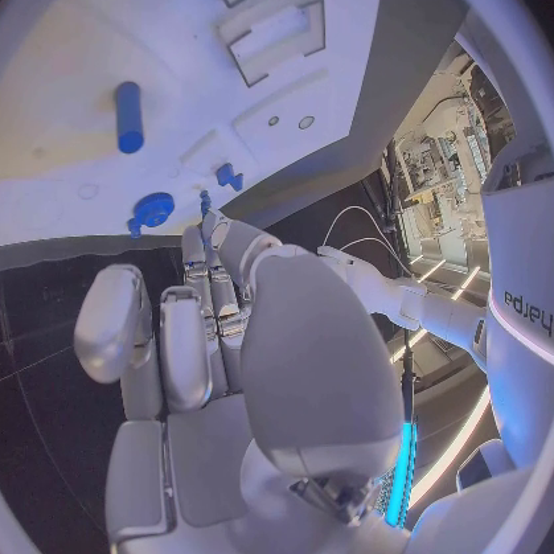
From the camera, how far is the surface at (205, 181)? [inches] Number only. 9.4
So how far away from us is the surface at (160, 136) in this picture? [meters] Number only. 0.128
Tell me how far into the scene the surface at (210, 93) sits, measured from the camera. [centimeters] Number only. 11.6
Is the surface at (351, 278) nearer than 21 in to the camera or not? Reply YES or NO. YES
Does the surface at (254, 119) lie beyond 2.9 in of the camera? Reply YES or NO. YES
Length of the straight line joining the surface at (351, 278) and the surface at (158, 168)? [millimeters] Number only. 379
